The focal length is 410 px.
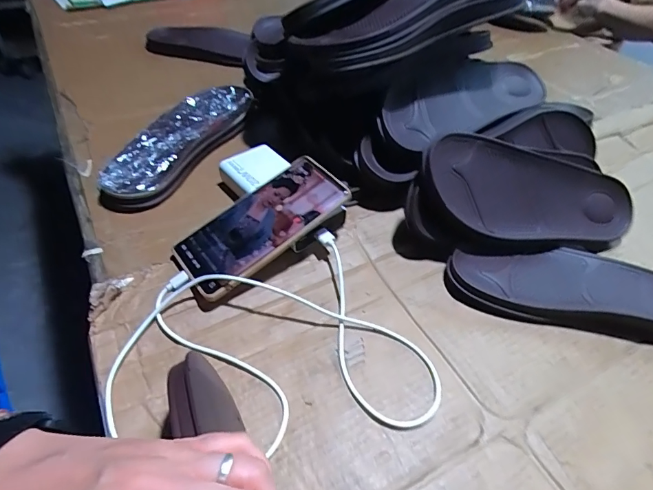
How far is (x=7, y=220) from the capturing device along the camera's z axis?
5.243 feet

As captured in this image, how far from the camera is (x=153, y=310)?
0.348 metres

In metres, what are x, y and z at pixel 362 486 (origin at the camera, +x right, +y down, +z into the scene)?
(0.024, 0.162, 0.276)

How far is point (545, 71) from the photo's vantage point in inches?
29.99

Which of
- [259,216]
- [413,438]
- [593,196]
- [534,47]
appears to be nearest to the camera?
[413,438]

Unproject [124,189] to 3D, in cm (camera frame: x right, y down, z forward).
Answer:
(-21.1, -5.8, 42.9)

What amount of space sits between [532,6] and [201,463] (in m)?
1.048

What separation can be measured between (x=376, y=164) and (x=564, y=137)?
0.244 m

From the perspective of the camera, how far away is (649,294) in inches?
15.49

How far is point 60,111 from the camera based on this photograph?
1.808 ft

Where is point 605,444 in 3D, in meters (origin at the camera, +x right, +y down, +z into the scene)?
(0.209, 0.149, 0.307)

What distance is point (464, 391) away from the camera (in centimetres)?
32.7

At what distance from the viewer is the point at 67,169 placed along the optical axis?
1.568 ft

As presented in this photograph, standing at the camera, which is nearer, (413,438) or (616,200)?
(413,438)

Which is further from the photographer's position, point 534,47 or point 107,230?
point 534,47

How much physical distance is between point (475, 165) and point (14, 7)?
80.65 inches

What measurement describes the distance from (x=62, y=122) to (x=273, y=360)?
1.496 feet

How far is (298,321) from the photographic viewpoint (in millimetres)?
367

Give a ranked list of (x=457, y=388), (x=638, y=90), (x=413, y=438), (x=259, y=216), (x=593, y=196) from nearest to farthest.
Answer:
(x=413, y=438) → (x=457, y=388) → (x=259, y=216) → (x=593, y=196) → (x=638, y=90)

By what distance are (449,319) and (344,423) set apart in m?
0.139

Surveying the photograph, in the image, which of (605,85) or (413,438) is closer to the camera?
(413,438)

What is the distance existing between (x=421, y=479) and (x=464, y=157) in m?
0.281

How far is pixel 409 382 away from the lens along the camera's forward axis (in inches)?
13.01
